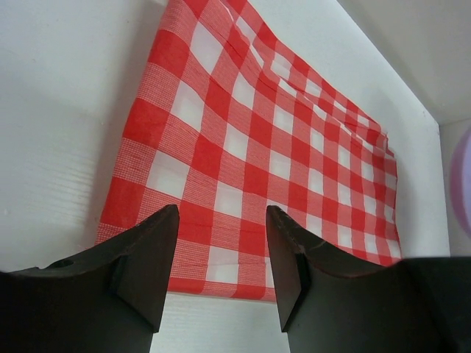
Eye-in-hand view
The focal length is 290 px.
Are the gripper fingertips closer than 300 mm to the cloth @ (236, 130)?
Yes
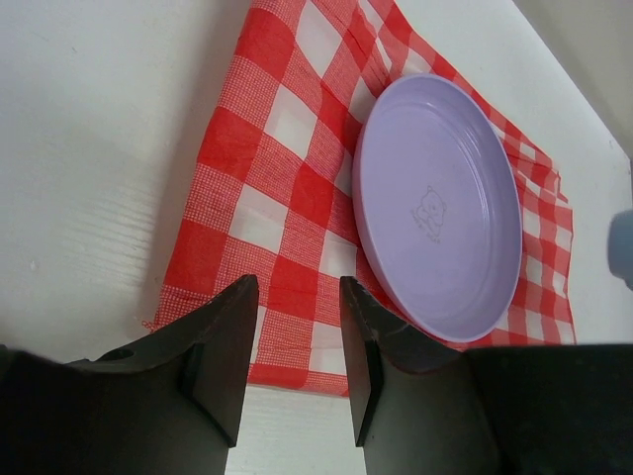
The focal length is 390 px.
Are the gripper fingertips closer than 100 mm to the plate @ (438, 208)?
No
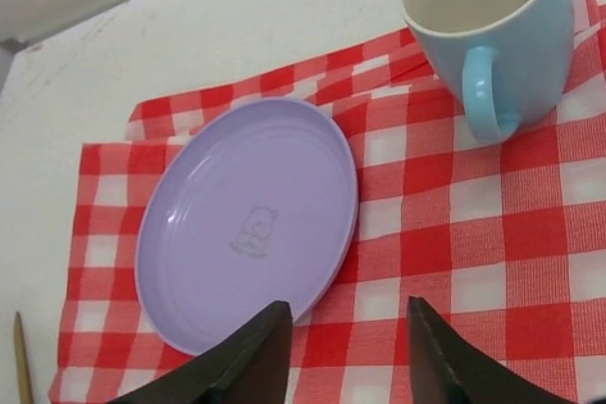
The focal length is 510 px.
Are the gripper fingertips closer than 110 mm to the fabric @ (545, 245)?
No
